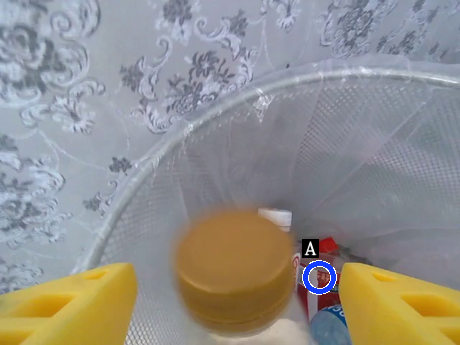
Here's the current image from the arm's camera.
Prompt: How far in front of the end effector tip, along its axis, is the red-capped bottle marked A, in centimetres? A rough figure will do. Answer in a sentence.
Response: In the gripper's forward direction, the gap from the tips to the red-capped bottle marked A measures 12 centimetres.

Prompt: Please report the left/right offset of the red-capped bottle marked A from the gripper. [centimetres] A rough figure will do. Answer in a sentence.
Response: With respect to the gripper tips, the lateral displacement of the red-capped bottle marked A is 7 centimetres to the right.

